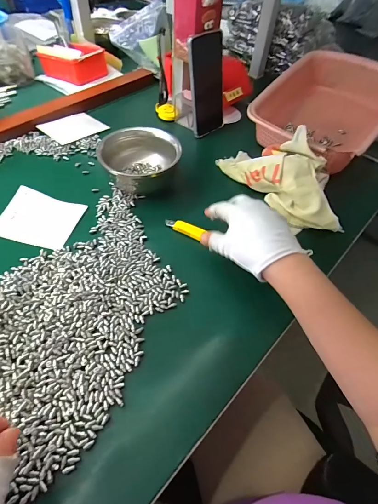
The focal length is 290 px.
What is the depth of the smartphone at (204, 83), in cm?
55.1
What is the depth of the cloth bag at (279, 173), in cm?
47.4
